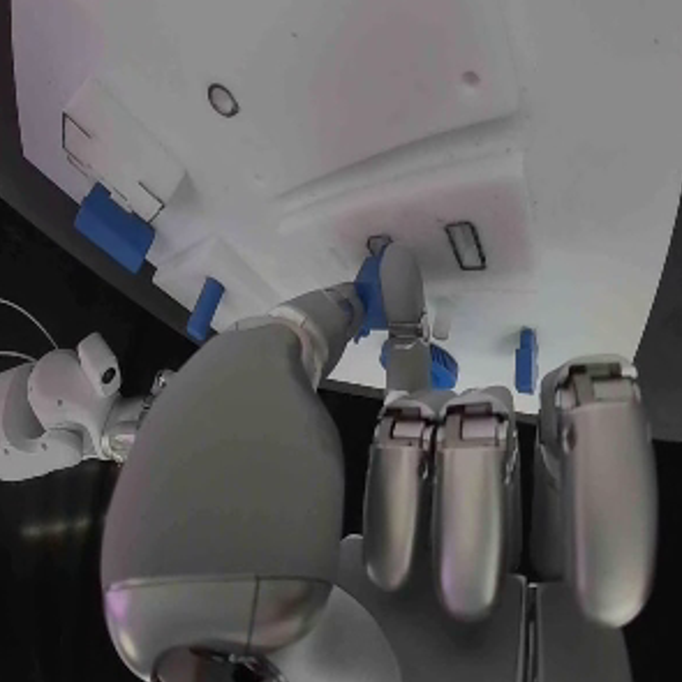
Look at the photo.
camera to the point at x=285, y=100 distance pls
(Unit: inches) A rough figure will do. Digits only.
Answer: 3
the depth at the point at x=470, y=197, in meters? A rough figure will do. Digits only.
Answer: 0.09
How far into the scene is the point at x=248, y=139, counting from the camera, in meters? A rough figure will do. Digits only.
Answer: 0.11
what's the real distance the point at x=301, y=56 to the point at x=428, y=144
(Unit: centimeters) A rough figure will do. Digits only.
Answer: 4
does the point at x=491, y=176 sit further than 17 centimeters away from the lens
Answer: no
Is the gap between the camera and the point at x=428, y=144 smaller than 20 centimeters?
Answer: yes
